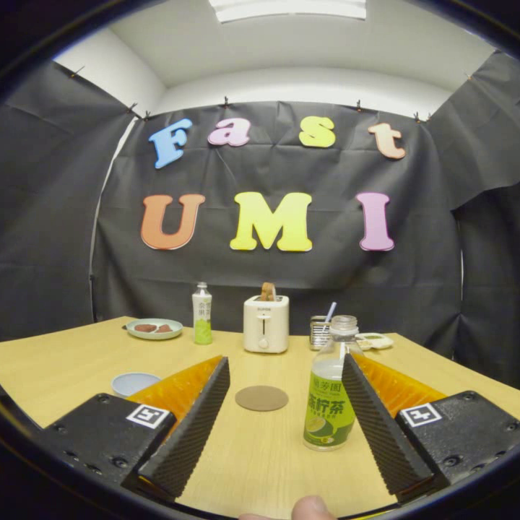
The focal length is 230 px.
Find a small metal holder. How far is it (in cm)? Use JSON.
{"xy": [319, 332], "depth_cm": 62.4}
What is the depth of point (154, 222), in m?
0.95
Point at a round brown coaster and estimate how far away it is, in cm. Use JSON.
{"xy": [262, 398], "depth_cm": 32.5}
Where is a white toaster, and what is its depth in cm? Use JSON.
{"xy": [265, 323], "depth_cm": 58.6}
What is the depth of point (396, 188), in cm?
85.8
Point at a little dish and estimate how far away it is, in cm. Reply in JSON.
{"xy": [375, 340], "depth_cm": 61.5}
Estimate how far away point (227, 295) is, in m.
0.90
